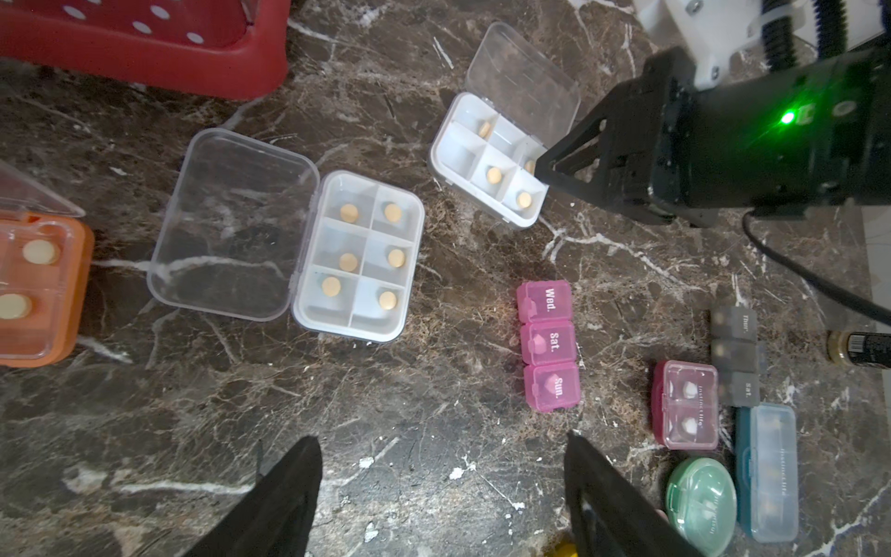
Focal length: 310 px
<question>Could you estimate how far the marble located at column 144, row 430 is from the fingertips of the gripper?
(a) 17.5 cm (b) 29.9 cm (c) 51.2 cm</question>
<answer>(a)</answer>
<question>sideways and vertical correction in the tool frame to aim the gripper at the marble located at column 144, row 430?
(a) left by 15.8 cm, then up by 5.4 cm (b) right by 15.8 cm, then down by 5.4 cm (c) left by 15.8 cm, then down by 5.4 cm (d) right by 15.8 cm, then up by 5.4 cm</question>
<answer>(c)</answer>
